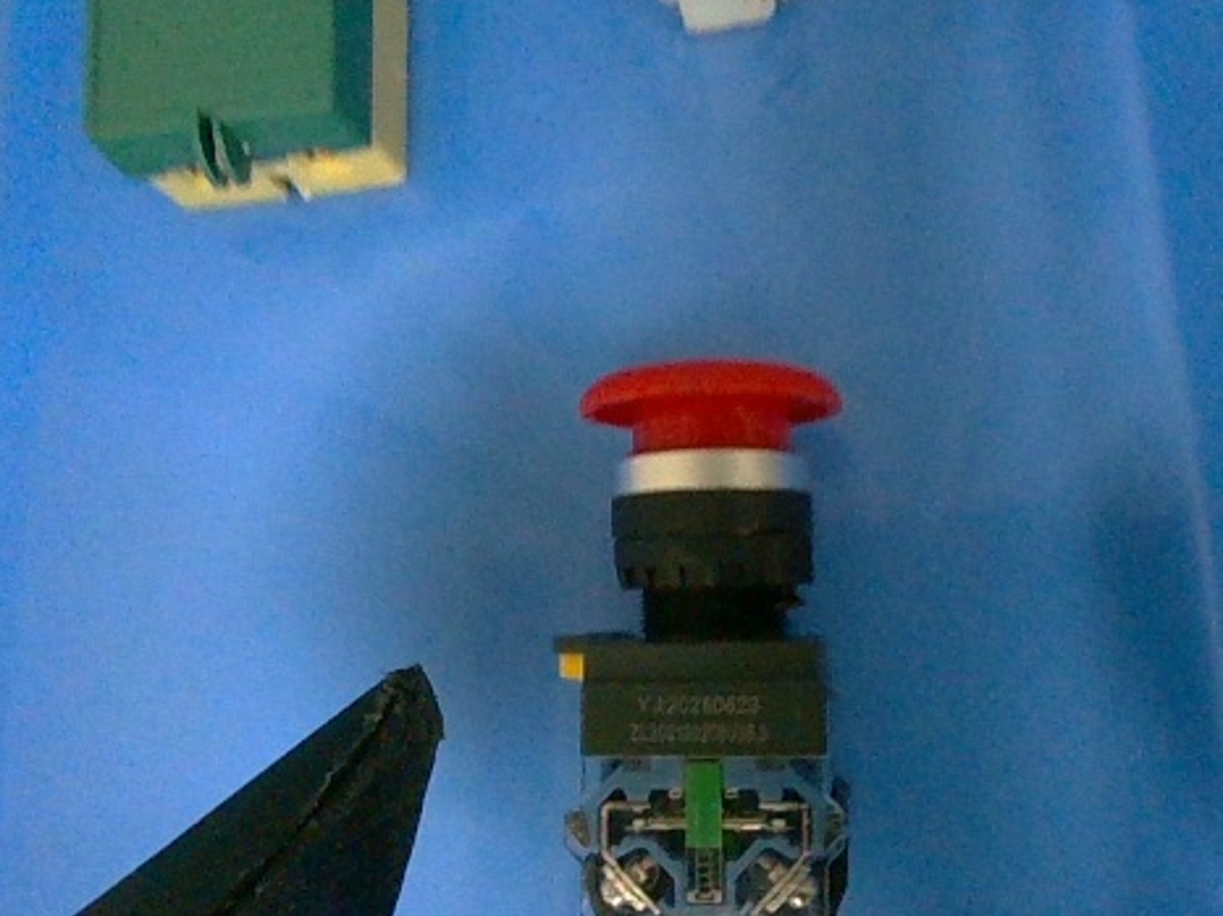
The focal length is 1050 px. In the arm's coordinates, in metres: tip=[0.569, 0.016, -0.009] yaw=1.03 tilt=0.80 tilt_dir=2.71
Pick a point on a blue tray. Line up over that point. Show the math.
Blue tray: pixel (1090, 473)
Spot straight below the gripper: (841, 698)
Offset right in the picture ≈ 0.040 m
Offset up in the picture ≈ 0.037 m
Picture right, in the arm's axes = (cos(yaw), sin(yaw)) = (cos(1.03), sin(1.03)) = (0.515, 0.857)
Picture up, in the arm's axes = (-sin(yaw), cos(yaw)) = (-0.857, 0.515)
Move = offset right · picture right + offset up · picture up = 0.040 · (0.515, 0.857) + 0.037 · (-0.857, 0.515) = (-0.011, 0.053) m
Target = tip + move = (0.569, 0.016) + (-0.011, 0.053) = (0.558, 0.069) m
Length of the move = √((-0.011)² + 0.053²) = 0.054 m
Lined up before moving (within 0.02 m)? 0.054 ≥ 0.02, so no
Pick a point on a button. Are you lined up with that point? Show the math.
Button: pixel (704, 683)
Spot straight below the gripper: (841, 698)
Offset right in the picture ≈ -0.017 m
Offset up in the picture ≈ 0.001 m
Picture right, in the arm's axes = (cos(yaw), sin(yaw)) = (cos(1.03), sin(1.03)) = (0.515, 0.857)
Picture up, in the arm's axes = (-sin(yaw), cos(yaw)) = (-0.857, 0.515)
Move = offset right · picture right + offset up · picture up = -0.017 · (0.515, 0.857) + 0.001 · (-0.857, 0.515) = (-0.010, -0.014) m
Target = tip + move = (0.569, 0.016) + (-0.010, -0.014) = (0.559, 0.002) m
Length of the move = √((-0.010)² + (-0.014)²) = 0.017 m
Lined up (within 0.02 m)? 0.017 < 0.02, so yes
